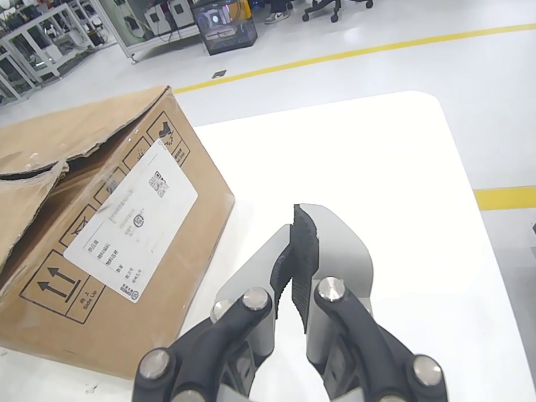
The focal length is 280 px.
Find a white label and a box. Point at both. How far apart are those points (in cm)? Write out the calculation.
White label: pixel (122, 244), depth ≈ 21.8 cm
Box: pixel (81, 225), depth ≈ 18.8 cm
Difference in the image plane ≈ 1.8 cm
Depth difference = 21.8 - 18.8 = 3.0 cm
Straight-line distance = sqrt(difference in the image plane^2 + depth difference^2) = sqrt(1.8^2 + 3.0^2) = 3.5 cm
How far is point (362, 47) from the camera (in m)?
1.95
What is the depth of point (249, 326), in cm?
7.8
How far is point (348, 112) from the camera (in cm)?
44.0
